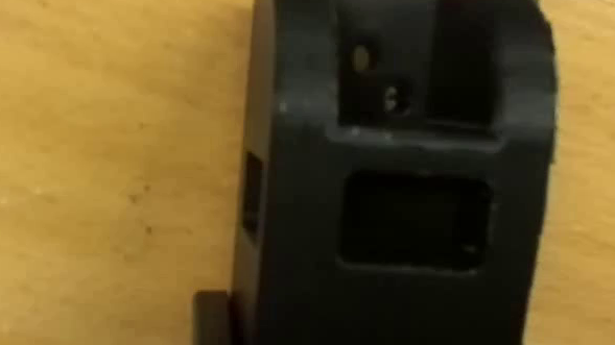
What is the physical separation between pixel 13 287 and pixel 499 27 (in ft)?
0.363

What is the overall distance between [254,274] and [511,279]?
0.041 m

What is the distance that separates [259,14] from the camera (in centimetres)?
14.2

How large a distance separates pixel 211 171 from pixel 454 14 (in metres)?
0.061

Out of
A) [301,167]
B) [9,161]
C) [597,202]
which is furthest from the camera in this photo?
[597,202]

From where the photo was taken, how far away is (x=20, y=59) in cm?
15.8

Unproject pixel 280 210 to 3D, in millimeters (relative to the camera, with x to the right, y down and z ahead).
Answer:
(-4, 6, 119)

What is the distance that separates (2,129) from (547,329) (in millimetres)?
136

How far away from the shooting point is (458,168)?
0.123m

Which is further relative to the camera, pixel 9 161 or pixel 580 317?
pixel 580 317

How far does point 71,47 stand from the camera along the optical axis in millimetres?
161

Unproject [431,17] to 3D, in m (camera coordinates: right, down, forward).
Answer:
(0.021, -0.027, 0.144)

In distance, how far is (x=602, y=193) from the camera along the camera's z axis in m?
0.193

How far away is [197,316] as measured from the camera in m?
0.150

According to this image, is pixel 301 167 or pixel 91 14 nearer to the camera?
pixel 301 167

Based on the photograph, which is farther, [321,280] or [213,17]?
[213,17]

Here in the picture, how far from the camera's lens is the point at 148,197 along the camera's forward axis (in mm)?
167

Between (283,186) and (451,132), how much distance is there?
0.090ft

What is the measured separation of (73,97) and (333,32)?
6.6cm

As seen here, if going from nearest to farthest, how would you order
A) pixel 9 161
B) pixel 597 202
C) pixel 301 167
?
pixel 301 167, pixel 9 161, pixel 597 202

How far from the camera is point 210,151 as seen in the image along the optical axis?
16.9 centimetres

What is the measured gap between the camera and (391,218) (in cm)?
12.7

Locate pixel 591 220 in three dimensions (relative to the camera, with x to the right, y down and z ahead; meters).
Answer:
(0.066, 0.012, 0.192)
